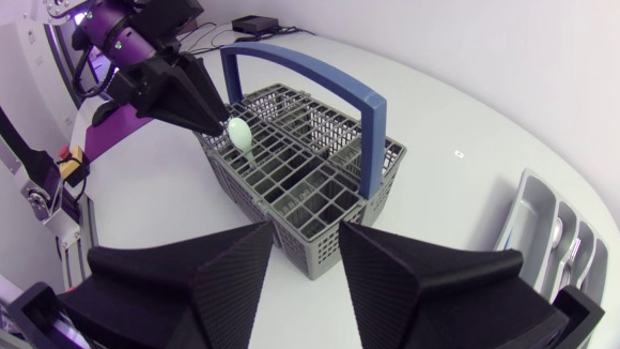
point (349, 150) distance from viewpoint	9.5 inches
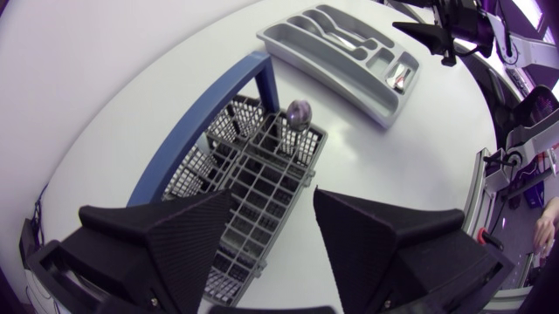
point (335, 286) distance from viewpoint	9.0 inches
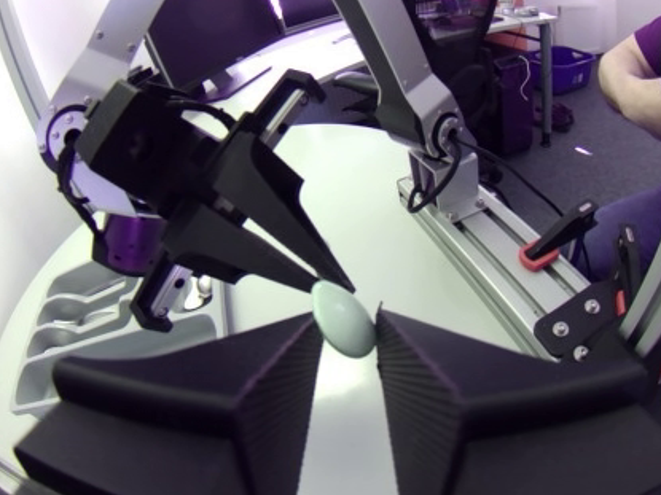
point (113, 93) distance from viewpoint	5.3 inches
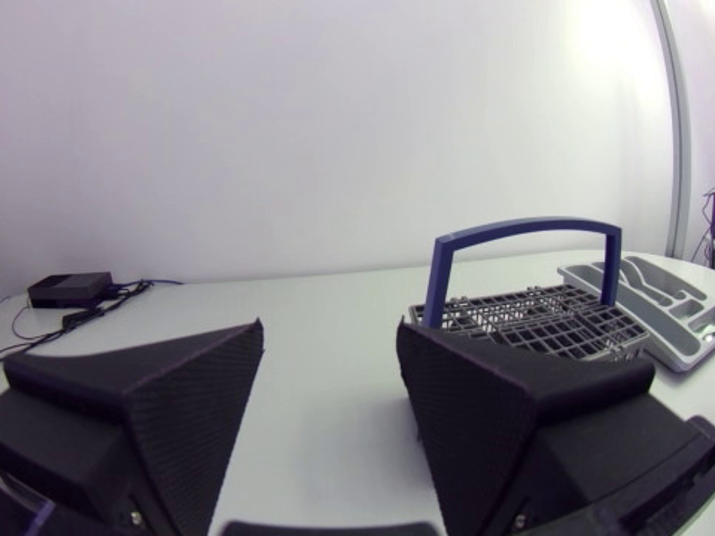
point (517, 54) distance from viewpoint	27.8 inches
